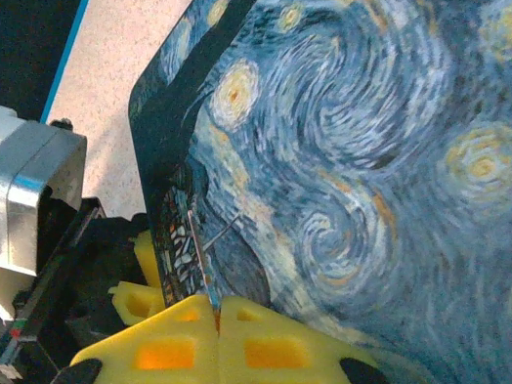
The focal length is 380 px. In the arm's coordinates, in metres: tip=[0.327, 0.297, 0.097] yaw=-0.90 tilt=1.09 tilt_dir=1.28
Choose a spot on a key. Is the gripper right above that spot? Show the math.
Key: pixel (200, 249)
Spot straight below the gripper: (259, 316)
Gap right in the picture ≈ -0.024 m
Gap up in the picture ≈ 0.021 m
Picture right, in the arm's axes = (cos(yaw), sin(yaw)) = (cos(-0.90), sin(-0.90)) = (0.622, -0.783)
Picture up, in the arm's axes = (-sin(yaw), cos(yaw)) = (0.783, 0.622)
Move = gap right × picture right + gap up × picture up = -0.024 × (0.622, -0.783) + 0.021 × (0.783, 0.622) = (0.002, 0.032) m
Goal = tip + move = (0.327, 0.297) + (0.002, 0.032) = (0.329, 0.329) m
Length of the move = √(0.002² + 0.032²) = 0.032 m
Lined up (within 0.02 m)? 0.032 ≥ 0.02, so no
